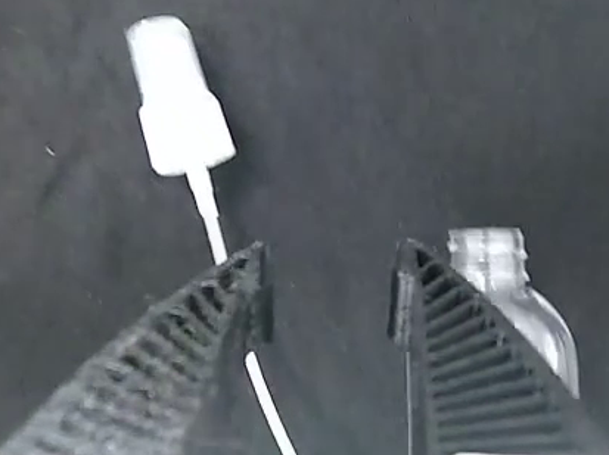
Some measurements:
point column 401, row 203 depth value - 0.197 m
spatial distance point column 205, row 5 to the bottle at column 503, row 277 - 0.121 m
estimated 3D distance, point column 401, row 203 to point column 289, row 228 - 0.034 m
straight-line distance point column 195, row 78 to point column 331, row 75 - 0.041 m
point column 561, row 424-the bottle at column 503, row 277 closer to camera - point column 561, row 424
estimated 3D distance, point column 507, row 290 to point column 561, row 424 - 0.077 m
